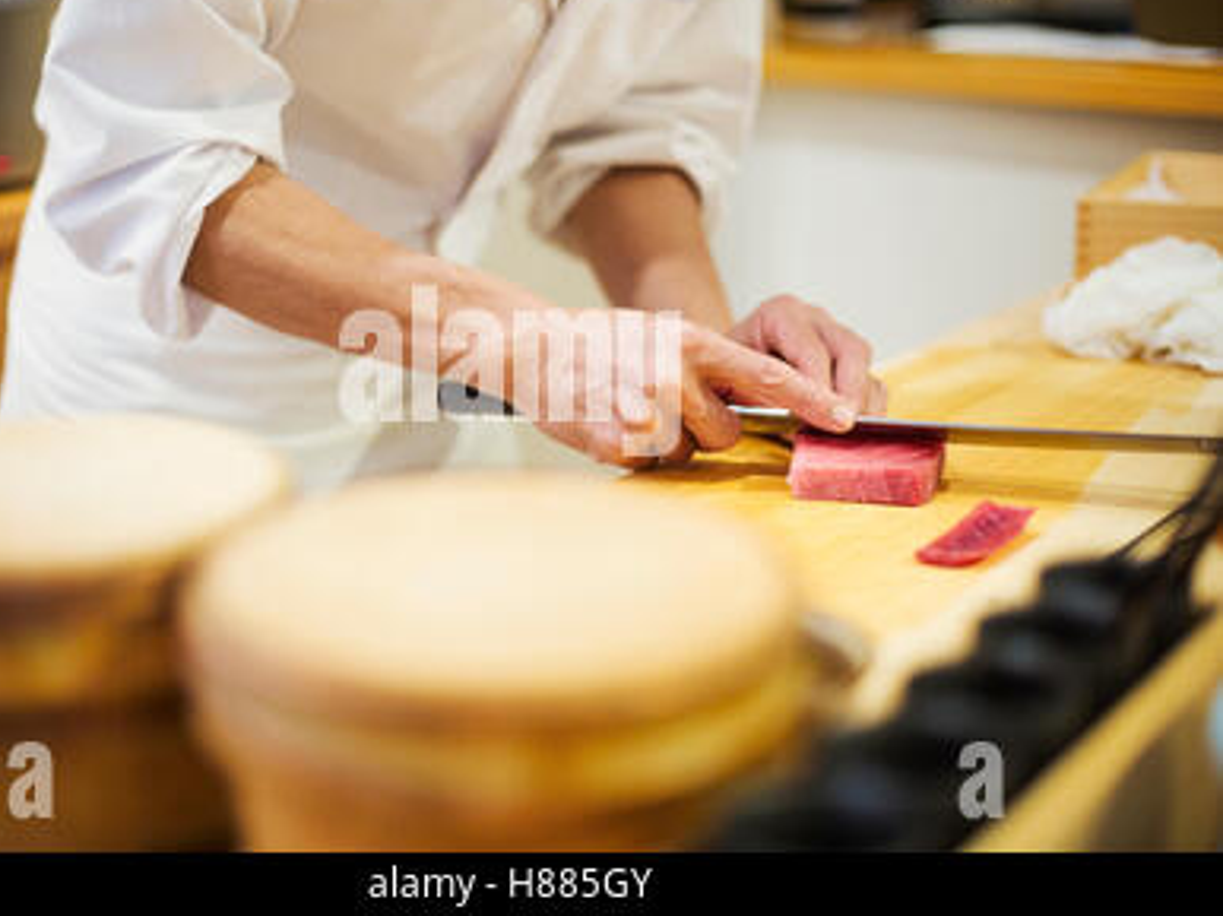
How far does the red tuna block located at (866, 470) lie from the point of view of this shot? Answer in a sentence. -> The red tuna block located at (866, 470) sits about 1.43 metres away.
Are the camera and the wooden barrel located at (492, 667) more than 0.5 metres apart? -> yes
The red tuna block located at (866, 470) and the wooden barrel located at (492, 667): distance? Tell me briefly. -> 0.62 metres or so.
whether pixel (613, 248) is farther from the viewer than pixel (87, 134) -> yes
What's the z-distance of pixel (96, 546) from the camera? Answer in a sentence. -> Pixel (96, 546) sits about 0.89 metres away.
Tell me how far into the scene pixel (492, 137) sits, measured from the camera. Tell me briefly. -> Close to 1.75 metres.
